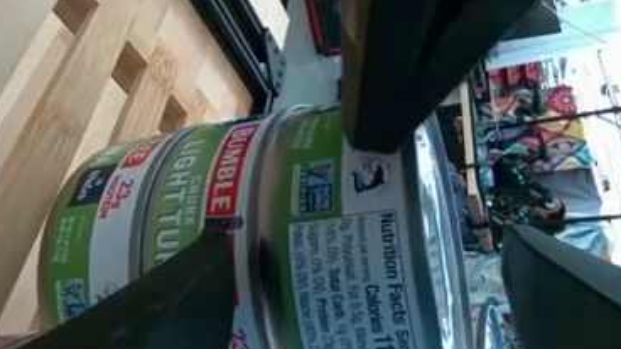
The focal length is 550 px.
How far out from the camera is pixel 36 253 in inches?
5.49

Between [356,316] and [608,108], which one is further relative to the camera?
[608,108]

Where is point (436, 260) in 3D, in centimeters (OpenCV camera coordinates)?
(2.4, 1.6, 10.5)

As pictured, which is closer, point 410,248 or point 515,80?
point 410,248

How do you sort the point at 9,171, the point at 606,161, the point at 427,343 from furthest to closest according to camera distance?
the point at 606,161 > the point at 9,171 > the point at 427,343

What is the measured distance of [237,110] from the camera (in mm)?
588

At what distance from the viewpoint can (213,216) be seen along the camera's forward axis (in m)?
0.115

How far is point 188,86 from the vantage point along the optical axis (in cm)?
21.5

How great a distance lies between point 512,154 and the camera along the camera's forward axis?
3.842 m

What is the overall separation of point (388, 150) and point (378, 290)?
0.025 m

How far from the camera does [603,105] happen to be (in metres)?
3.767

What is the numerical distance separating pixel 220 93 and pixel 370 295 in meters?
0.482

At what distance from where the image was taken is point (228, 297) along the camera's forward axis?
0.335ft

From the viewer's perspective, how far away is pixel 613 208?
3.557 m

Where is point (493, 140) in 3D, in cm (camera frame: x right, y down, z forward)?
(131.7, -24.4, 392.3)

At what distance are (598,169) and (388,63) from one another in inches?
158.98

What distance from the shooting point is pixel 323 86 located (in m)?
3.905

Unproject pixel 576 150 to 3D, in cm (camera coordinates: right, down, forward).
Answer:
(181.2, -16.2, 370.9)

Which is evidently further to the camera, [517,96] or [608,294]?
[517,96]

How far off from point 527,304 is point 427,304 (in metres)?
0.017

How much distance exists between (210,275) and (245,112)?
1.728ft

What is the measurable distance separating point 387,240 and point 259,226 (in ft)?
0.086

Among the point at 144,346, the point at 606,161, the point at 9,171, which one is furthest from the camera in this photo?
the point at 606,161
